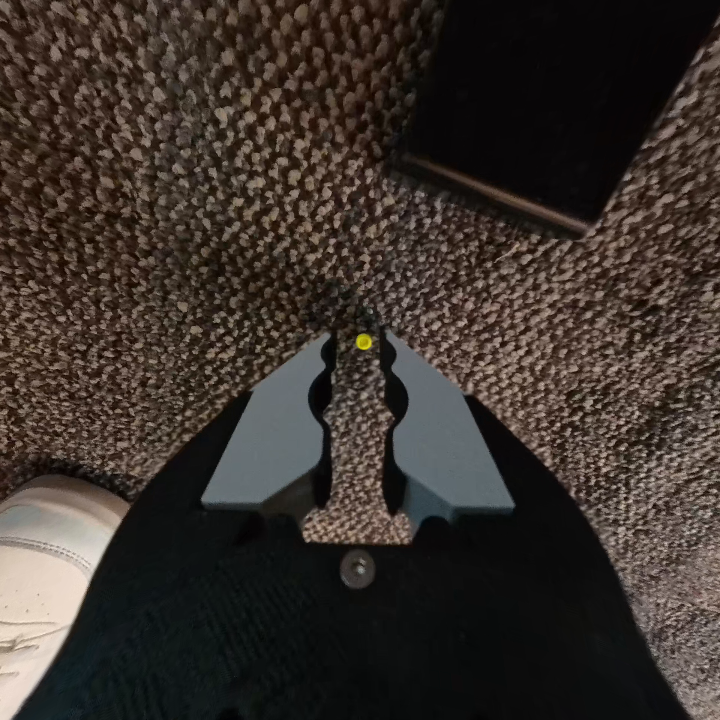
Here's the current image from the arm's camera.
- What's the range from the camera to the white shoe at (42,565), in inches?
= 6.6
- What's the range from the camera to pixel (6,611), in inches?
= 6.7
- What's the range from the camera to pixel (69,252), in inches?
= 5.5
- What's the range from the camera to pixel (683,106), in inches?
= 4.6
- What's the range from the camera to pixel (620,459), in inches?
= 7.4
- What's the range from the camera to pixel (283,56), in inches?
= 4.4
